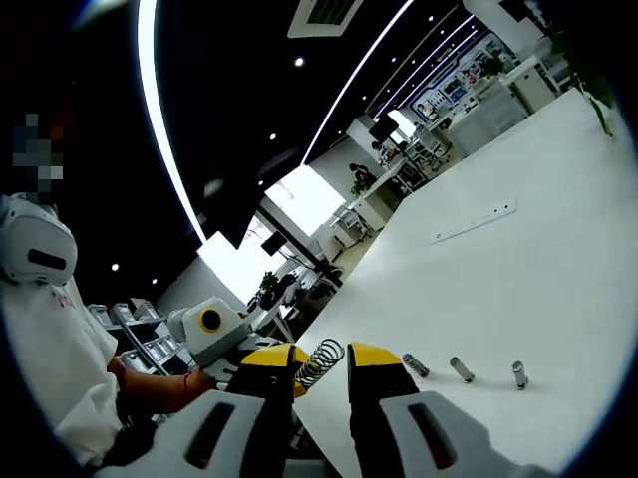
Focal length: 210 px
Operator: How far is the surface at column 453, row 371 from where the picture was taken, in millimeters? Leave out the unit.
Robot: 209
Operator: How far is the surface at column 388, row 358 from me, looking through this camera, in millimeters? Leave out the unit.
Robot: 84
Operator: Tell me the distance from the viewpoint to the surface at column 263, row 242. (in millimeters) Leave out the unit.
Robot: 4466
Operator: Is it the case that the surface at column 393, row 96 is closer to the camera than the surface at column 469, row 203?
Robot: no
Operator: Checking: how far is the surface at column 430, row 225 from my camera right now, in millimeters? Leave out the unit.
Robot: 640
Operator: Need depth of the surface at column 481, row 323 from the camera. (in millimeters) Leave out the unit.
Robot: 229
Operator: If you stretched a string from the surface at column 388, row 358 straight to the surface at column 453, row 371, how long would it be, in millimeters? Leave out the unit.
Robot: 228
